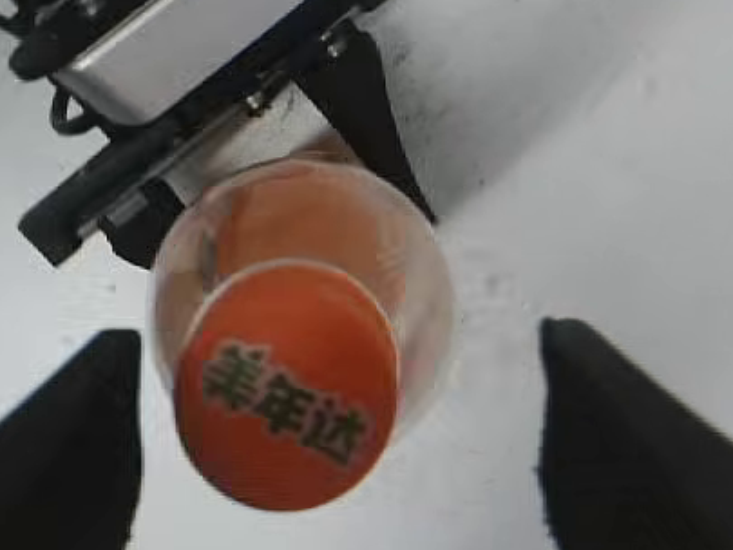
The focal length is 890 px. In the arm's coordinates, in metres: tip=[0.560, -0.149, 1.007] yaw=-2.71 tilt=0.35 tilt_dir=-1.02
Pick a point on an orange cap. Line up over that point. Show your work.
Orange cap: pixel (286, 386)
Going straight down, the gripper lands at: (343, 397)
Error right in the picture ≈ -0.006 m
Error up in the picture ≈ 0.006 m
Picture right, in the arm's axes = (cos(yaw), sin(yaw)) = (cos(-2.71), sin(-2.71)) = (-0.908, -0.418)
Picture up, in the arm's axes = (-sin(yaw), cos(yaw)) = (0.418, -0.908)
Move = error right × picture right + error up × picture up = -0.006 × (-0.908, -0.418) + 0.006 × (0.418, -0.908) = (0.008, -0.003) m
New position = tip + move = (0.560, -0.149) + (0.008, -0.003) = (0.568, -0.152) m
Length of the move = √(0.008² + (-0.003)²) = 0.009 m
Lined up to begin with (within 0.02 m)? 0.009 < 0.02, so yes
